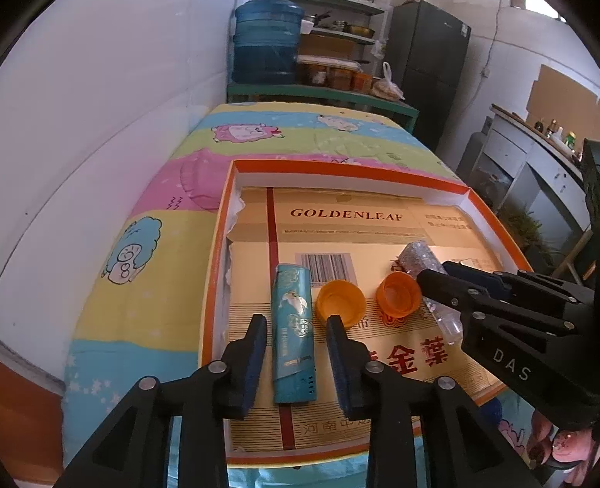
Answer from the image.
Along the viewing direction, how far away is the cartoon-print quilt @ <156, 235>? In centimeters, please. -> The camera is 17.4cm from the cartoon-print quilt @ <156, 235>.
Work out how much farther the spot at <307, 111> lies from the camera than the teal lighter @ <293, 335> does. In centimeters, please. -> The spot at <307, 111> is farther by 38.6cm.
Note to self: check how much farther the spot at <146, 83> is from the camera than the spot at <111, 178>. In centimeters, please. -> I'd say 2.6cm.
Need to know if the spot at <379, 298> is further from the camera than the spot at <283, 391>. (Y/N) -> Y.
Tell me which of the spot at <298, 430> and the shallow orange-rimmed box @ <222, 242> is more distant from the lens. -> The shallow orange-rimmed box @ <222, 242> is farther.
